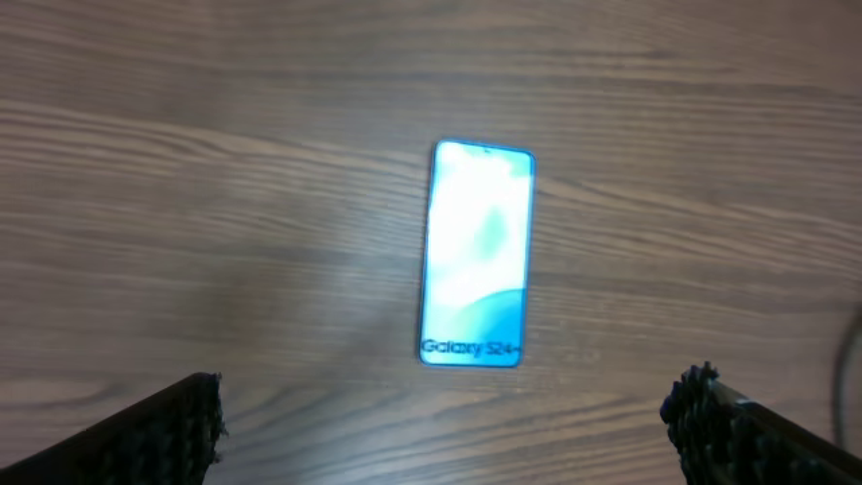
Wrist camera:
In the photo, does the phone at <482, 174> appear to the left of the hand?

No.

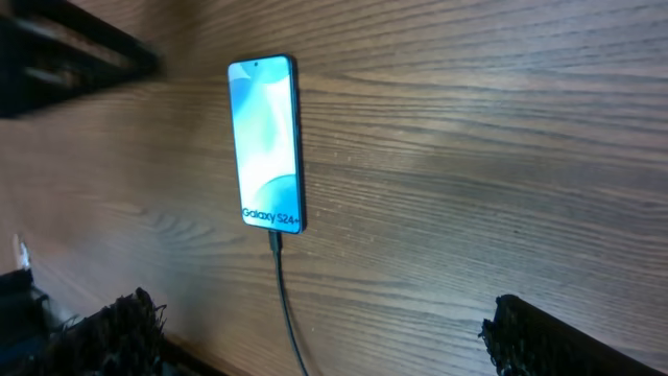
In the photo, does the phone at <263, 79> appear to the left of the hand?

Yes.

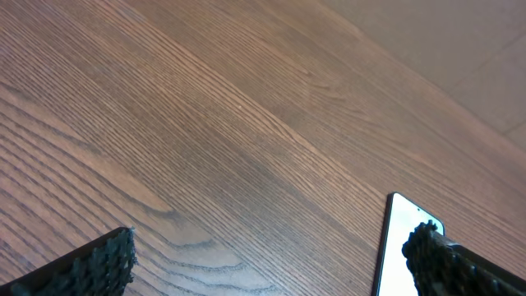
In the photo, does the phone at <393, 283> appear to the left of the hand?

No.

